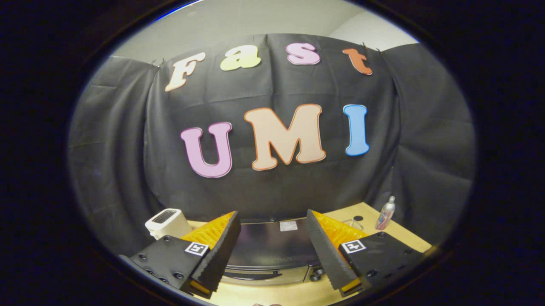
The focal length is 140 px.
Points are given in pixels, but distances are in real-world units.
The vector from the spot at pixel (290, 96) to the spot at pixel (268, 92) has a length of 105 millimetres.
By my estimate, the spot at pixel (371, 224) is 484 millimetres from the camera.
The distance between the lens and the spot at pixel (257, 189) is 657 millimetres.
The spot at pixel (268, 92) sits 593 millimetres from the camera.
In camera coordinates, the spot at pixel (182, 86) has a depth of 576 millimetres.
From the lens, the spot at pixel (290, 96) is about 600 millimetres away.
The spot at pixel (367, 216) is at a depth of 559 millimetres.
